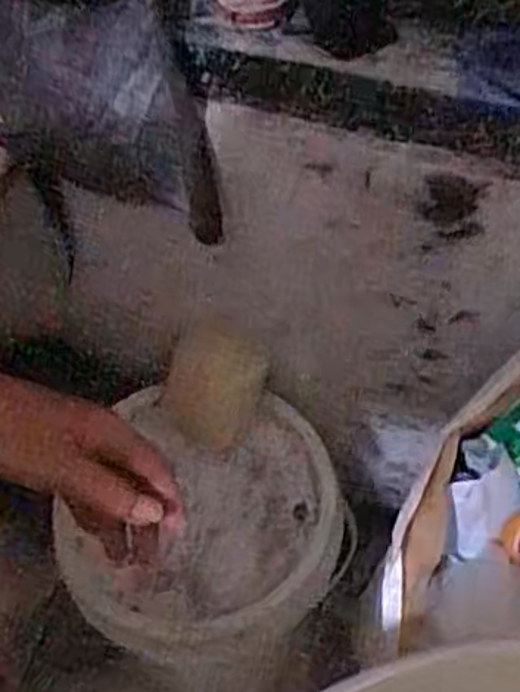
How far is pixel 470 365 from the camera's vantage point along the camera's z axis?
893mm

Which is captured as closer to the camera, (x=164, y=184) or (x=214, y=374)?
(x=164, y=184)

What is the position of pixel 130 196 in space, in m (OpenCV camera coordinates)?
(-0.120, -0.139, 0.817)

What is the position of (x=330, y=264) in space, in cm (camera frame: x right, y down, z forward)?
(7.0, -8.0, 85.6)

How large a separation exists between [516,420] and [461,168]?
0.205 m

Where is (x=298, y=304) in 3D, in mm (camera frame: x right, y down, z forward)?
(42, -45, 942)

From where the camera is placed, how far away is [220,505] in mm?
937

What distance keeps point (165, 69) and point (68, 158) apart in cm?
12.9

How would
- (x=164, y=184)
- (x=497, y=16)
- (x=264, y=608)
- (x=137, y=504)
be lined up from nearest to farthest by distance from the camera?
(x=137, y=504) < (x=497, y=16) < (x=164, y=184) < (x=264, y=608)

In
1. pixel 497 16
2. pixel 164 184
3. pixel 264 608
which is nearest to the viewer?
pixel 497 16

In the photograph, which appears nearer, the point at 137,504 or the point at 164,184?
the point at 137,504

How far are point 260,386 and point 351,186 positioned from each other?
31.5cm

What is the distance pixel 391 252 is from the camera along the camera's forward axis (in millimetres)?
796

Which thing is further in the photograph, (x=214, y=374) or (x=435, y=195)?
(x=214, y=374)

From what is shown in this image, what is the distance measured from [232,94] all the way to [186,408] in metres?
0.356

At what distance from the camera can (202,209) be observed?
0.819 m

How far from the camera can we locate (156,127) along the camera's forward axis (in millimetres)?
764

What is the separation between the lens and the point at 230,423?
96.7 centimetres

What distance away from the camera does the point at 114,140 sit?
77.4 cm

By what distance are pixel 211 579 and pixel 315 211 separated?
0.398 m

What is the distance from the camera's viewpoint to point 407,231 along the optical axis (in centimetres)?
76.4

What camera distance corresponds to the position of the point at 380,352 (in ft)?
3.099

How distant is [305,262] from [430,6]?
0.272 metres
